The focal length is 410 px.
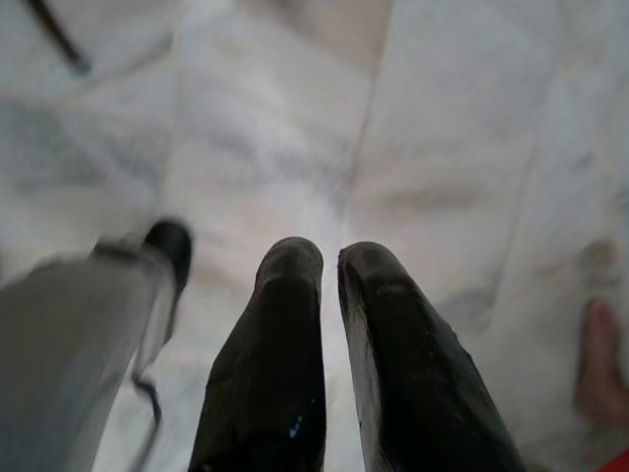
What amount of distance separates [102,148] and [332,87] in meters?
0.37

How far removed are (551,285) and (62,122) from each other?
94.7 centimetres

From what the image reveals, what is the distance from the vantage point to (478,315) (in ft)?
2.68

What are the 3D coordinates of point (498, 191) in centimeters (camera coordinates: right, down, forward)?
(35.9, -8.7, 78.6)

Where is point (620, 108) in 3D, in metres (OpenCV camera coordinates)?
(0.641, -0.267, 0.835)

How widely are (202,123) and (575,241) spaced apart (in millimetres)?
776

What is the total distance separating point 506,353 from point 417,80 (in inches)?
22.94

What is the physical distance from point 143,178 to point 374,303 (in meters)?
0.63

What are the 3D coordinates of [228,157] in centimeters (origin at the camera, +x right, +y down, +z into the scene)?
(-13.8, -12.5, 64.1)

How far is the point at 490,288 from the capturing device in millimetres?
814

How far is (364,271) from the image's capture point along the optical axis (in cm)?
8.0

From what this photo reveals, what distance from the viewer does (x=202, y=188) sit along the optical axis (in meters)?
0.64

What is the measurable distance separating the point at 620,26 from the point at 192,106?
0.88 metres

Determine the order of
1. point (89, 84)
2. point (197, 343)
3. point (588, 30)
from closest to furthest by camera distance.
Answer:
point (89, 84)
point (197, 343)
point (588, 30)

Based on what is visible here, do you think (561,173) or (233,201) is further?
(561,173)

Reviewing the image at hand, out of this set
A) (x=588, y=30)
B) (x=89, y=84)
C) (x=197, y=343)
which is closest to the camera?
(x=89, y=84)

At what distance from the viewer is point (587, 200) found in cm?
83.6

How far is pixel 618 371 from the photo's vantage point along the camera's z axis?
0.84m

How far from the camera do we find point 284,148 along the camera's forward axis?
65.4 cm

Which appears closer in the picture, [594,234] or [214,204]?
[214,204]

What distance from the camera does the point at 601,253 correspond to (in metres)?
0.85

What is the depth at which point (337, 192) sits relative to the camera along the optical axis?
678 millimetres

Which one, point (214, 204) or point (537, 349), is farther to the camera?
point (537, 349)
